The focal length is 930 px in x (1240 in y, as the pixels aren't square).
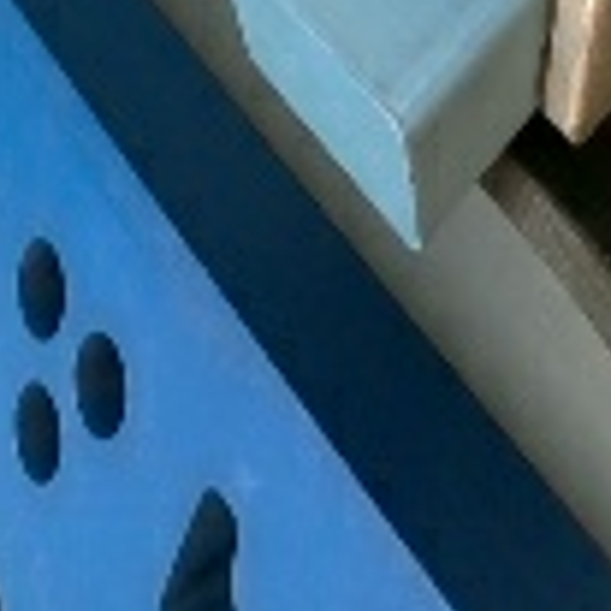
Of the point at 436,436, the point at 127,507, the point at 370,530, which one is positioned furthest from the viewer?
the point at 127,507

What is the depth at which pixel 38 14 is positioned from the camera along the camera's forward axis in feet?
0.771

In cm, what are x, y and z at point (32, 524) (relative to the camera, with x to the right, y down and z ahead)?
(-6.6, 3.9, 24.2)

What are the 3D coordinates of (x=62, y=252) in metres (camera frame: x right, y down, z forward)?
(-0.056, -0.010, 0.227)

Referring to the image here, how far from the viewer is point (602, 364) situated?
194 mm

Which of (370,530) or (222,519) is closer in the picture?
(370,530)

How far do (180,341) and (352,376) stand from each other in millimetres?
37

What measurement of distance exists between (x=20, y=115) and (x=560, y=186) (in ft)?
0.475

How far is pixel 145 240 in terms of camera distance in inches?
8.17

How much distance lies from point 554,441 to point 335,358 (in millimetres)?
50

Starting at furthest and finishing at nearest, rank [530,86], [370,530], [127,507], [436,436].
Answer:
[127,507], [436,436], [370,530], [530,86]

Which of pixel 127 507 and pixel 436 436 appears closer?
pixel 436 436

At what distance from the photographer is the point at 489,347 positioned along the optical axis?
21.1 cm

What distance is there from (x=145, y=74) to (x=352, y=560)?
11.4 centimetres

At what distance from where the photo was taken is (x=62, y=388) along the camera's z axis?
0.756 ft

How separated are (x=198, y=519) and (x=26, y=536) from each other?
0.059 m

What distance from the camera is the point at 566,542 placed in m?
0.194

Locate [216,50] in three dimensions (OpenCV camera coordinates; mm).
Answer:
(-24, -53, 259)

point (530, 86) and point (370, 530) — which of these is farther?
point (370, 530)

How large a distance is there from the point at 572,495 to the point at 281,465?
0.064 metres

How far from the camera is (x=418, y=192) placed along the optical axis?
0.124 meters

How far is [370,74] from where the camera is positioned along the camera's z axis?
4.61 inches

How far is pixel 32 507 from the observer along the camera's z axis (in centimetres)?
24.2
